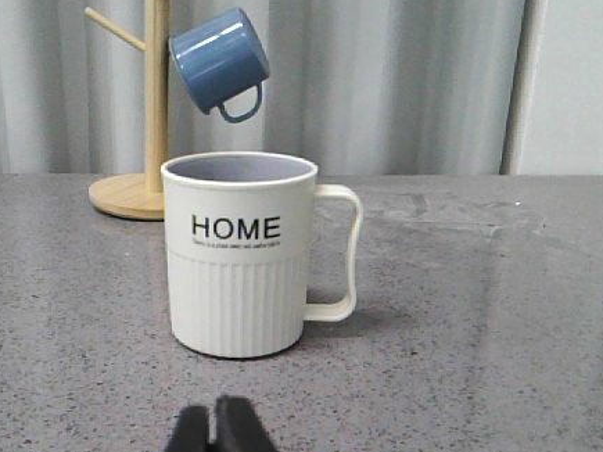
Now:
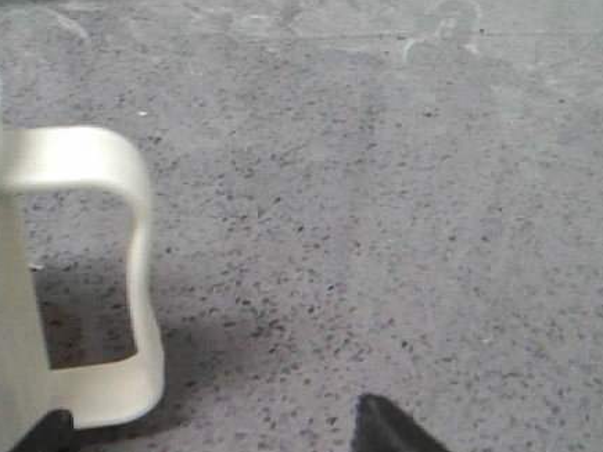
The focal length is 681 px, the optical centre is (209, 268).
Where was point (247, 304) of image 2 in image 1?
[391, 307]
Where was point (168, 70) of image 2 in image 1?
[345, 229]
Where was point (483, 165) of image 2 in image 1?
[532, 275]
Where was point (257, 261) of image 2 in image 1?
[397, 296]
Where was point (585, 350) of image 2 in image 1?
[572, 335]
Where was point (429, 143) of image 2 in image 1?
[500, 265]
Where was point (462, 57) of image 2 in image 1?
[529, 235]
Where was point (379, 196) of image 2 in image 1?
[467, 281]
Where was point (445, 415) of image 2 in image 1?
[491, 345]
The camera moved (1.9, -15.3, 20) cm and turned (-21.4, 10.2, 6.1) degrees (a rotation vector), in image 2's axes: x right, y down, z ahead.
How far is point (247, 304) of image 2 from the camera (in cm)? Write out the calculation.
In image 1: (391, 307)
Lens distortion: small
With the camera's turn undone = (391, 307) rotated by (21.4, -10.2, -6.1) degrees = (260, 34)
Shift in y = 34 − 304 = -270 px
Pixels from centre = 34 − 268 = -234 px
Depth = (focal length × move down − pixels from centre × move ahead) / shift = (681 × (-15.3) − (-234) × 20) / (-270) = (-10419.3 − (-4680)) / (-270) = -5739.3 / (-270) = 21.3 cm
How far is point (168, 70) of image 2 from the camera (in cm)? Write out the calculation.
In image 1: (345, 229)
Lens distortion: small
With the camera's turn undone = (345, 229) rotated by (21.4, -10.2, -6.1) degrees = (208, -51)
Shift in y = -51 − 70 = -121 px
Pixels from centre = -51 − 268 = -319 px
Depth = (focal length × move down − pixels from centre × move ahead) / shift = (681 × (-15.3) − (-319) × 20) / (-121) = (-10419.3 − (-6380)) / (-121) = -4039.3 / (-121) = 33.4 cm
